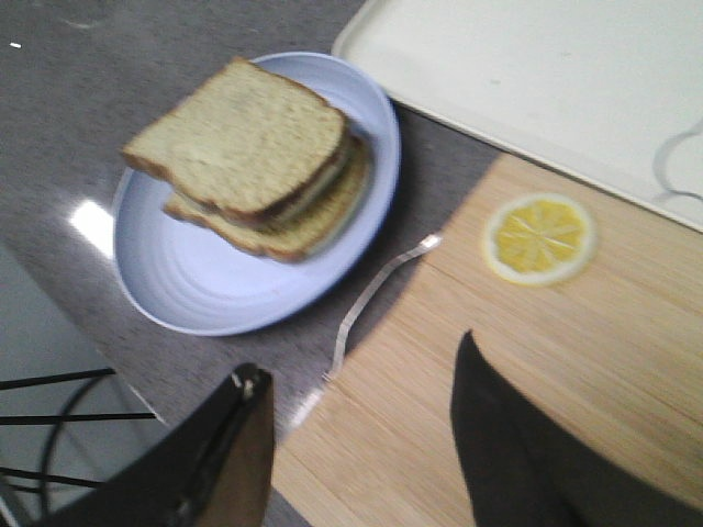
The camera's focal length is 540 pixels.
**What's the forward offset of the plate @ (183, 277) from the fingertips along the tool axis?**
27.0 cm or so.

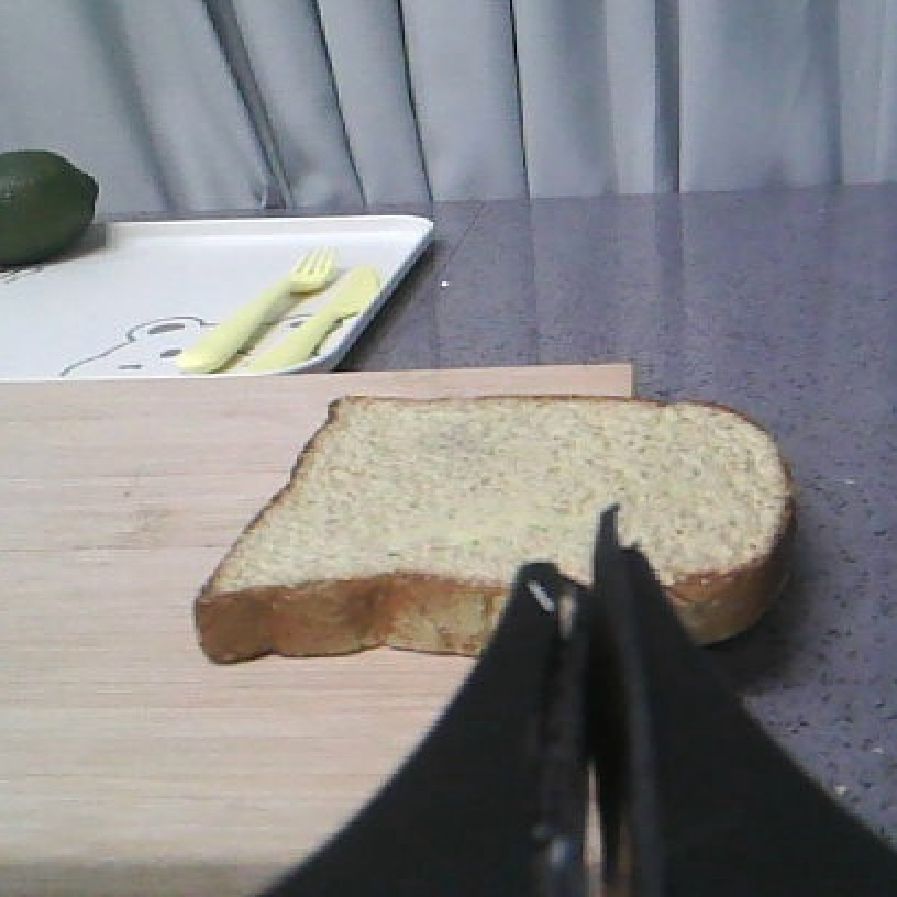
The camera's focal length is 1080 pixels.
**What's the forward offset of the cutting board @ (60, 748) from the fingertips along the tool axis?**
8.9 cm or so.

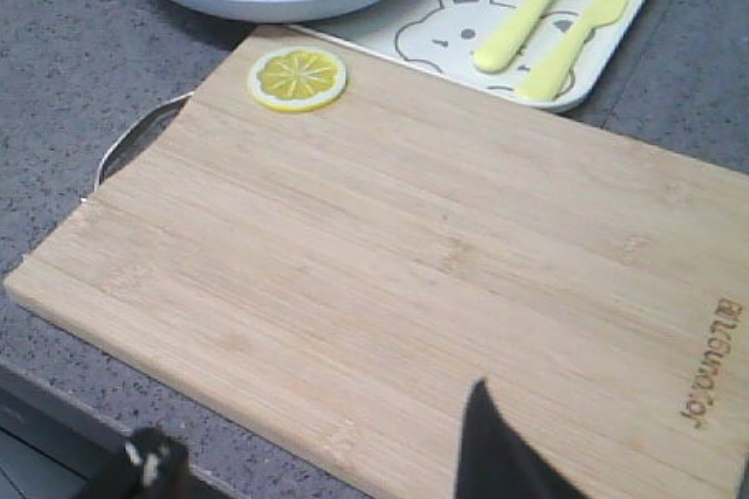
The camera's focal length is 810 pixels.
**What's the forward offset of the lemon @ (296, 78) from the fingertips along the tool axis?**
38.3 cm or so.

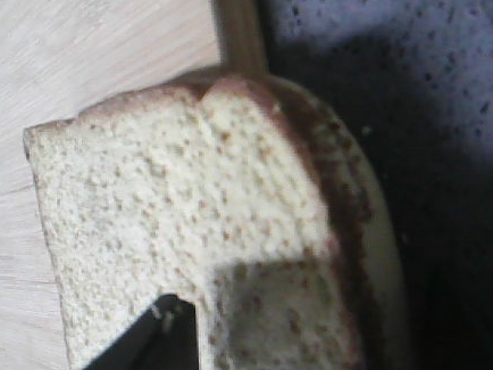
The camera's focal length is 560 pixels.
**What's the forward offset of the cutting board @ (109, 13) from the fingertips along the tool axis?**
9.1 cm or so.

